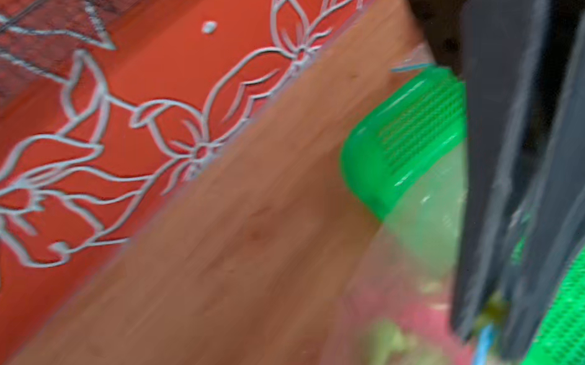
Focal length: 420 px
The camera is separated from the surface at <205, 293> by 552 millimeters.
In this image, the depth of the surface at <291, 118> is roughly 672 millimeters.
The nearer to the camera, of the surface at <221, 304> and the surface at <193, 228>, is the surface at <221, 304>.
The surface at <3, 102> lies at roughly 513 millimeters from the camera.
The camera sees the surface at <317, 7> at a depth of 728 millimeters.
